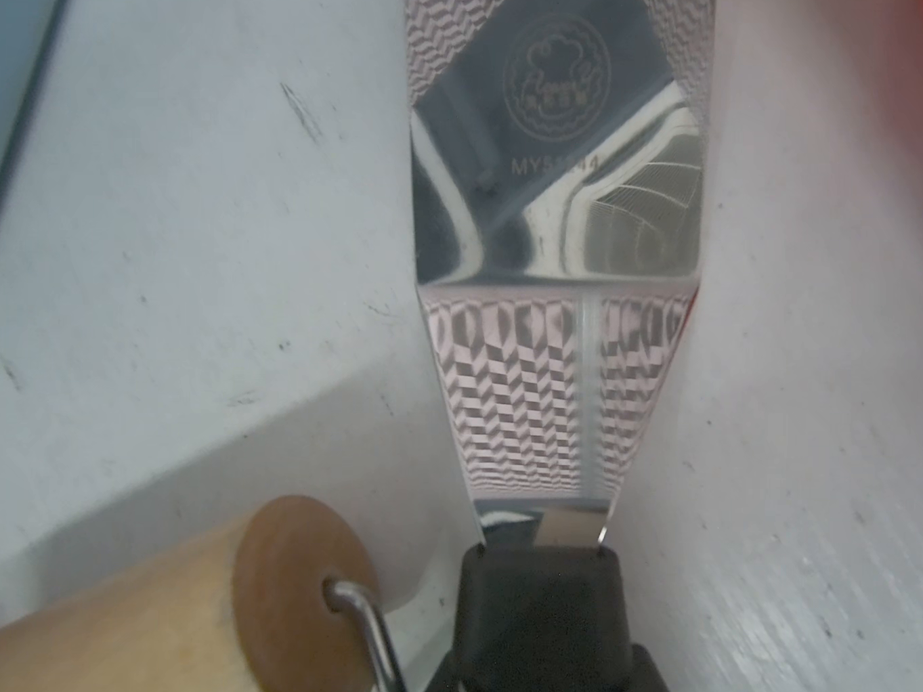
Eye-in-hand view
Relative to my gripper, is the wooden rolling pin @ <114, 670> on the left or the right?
left
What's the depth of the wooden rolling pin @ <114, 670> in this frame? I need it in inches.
3.1 inches
